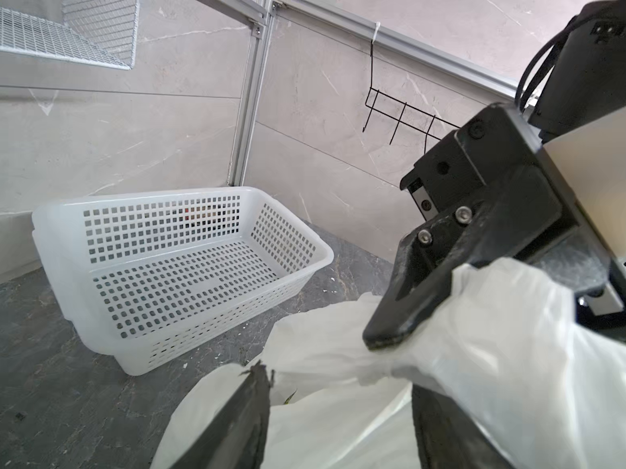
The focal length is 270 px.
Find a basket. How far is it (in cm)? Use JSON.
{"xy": [164, 266], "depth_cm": 46.1}
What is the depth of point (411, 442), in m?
0.239
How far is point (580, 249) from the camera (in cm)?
9.2
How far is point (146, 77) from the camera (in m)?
0.454
